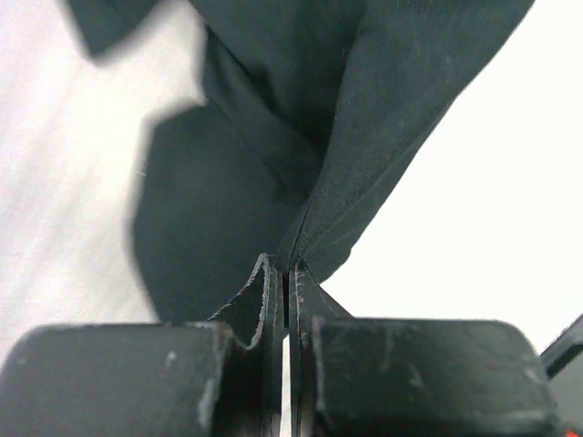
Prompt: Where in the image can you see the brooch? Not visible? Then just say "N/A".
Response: N/A

